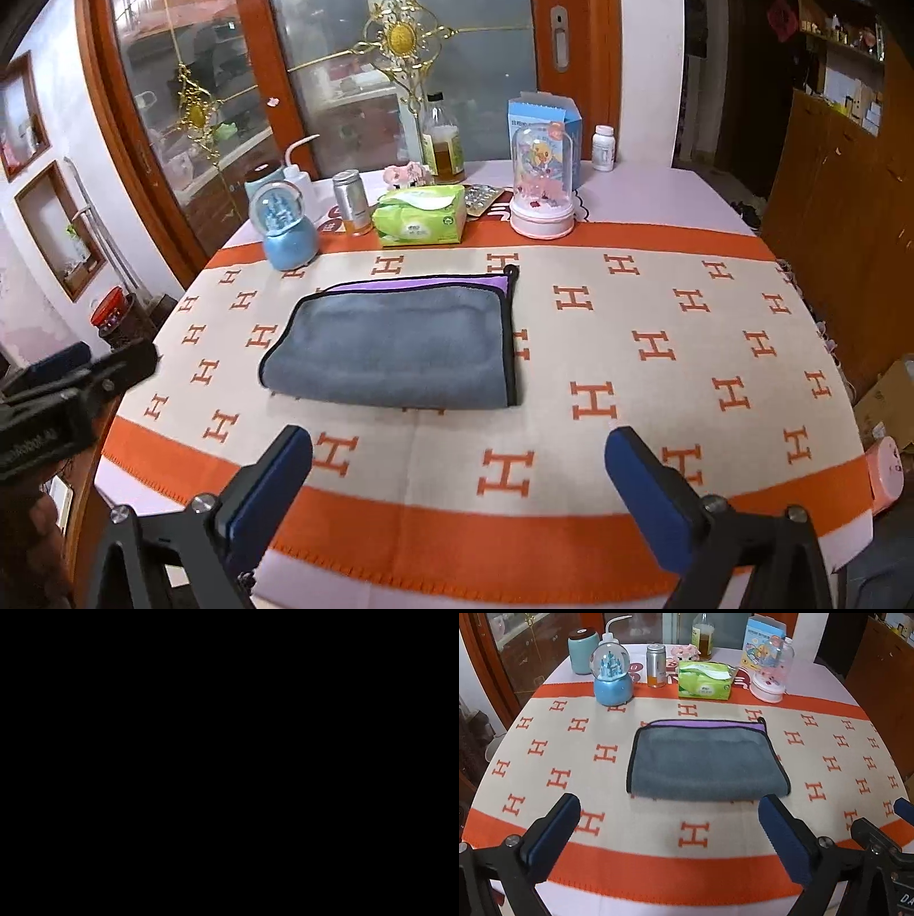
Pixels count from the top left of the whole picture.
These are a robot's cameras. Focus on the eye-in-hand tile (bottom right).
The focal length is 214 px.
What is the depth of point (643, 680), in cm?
61.3
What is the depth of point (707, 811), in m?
0.342
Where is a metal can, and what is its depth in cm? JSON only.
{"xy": [656, 665], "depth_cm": 54.4}
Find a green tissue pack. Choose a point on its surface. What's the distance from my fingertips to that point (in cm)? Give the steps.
Where the fingertips would meet: pixel (666, 790), depth ~ 13.1 cm
Green tissue pack: pixel (705, 680), depth ~ 51.2 cm
Forward = object depth - fingertip depth = 51.2 - 13.1 = 38.1 cm
Right of the fingertips ~ 9.6 cm
Down from the fingertips ~ -17.1 cm
Straight-line distance = sqrt(forward**2 + right**2 + down**2) = sqrt(38.1**2 + 9.6**2 + (-17.1)**2) = 42.9 cm
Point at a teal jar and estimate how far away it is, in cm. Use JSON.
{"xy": [580, 651], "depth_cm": 58.0}
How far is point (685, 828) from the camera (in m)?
0.323
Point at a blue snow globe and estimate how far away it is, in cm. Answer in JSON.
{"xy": [613, 676], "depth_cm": 48.9}
